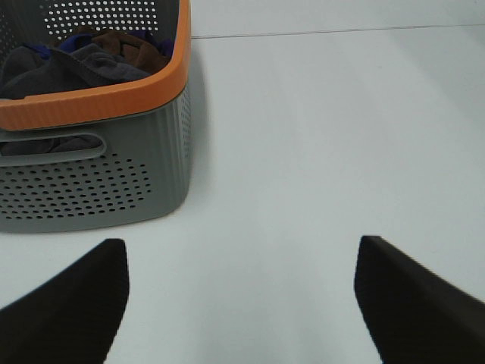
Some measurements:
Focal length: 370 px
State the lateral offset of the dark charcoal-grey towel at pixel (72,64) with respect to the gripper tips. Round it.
left: 18 cm
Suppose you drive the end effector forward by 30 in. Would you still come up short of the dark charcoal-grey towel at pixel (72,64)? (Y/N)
N
